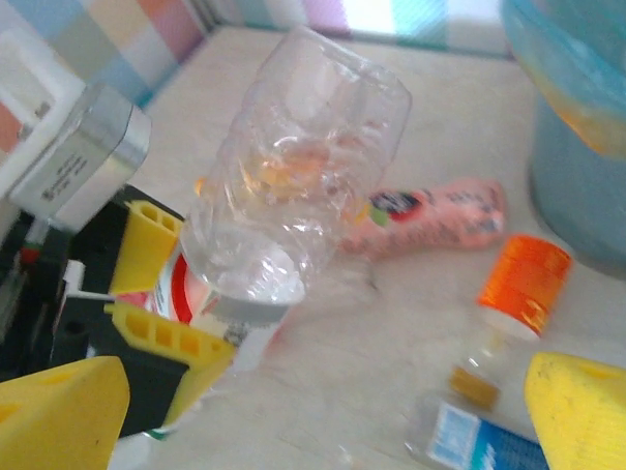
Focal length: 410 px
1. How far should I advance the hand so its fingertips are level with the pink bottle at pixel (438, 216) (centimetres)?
approx. 29.8 centimetres
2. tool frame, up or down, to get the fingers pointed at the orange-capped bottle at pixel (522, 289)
down
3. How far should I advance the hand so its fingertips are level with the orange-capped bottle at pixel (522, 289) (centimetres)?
approx. 21.3 centimetres
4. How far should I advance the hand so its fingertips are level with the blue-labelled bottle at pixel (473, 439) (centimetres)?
approx. 13.1 centimetres
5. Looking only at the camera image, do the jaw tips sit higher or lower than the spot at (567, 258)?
lower
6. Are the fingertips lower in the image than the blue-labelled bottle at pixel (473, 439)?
no
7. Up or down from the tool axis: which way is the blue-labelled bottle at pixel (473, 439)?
down
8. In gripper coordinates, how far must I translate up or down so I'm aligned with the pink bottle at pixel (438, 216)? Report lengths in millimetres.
down by 100 millimetres
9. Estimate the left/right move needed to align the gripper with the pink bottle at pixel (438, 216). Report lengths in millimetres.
right by 116 millimetres
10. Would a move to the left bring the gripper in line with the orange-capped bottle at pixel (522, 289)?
no
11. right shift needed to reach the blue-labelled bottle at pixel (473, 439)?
yes
